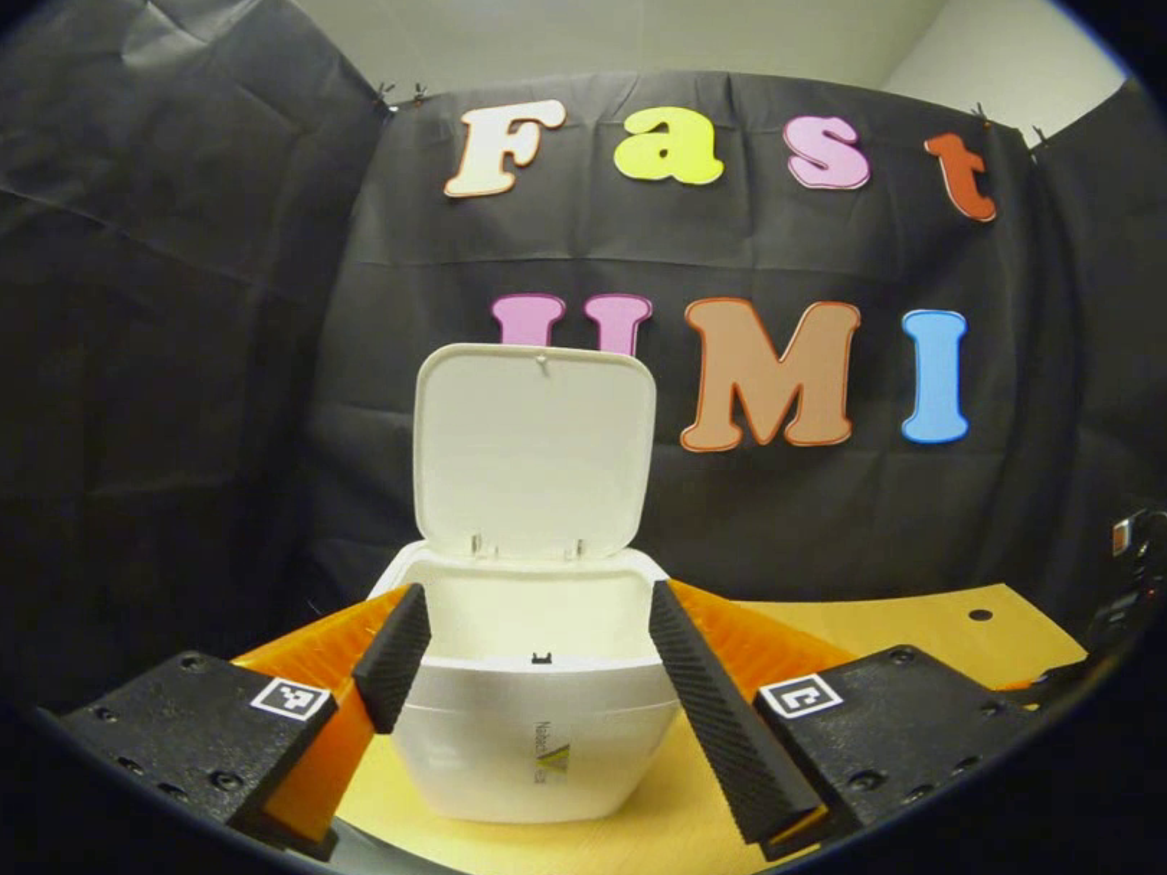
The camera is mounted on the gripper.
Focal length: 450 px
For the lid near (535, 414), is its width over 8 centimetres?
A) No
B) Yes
B)
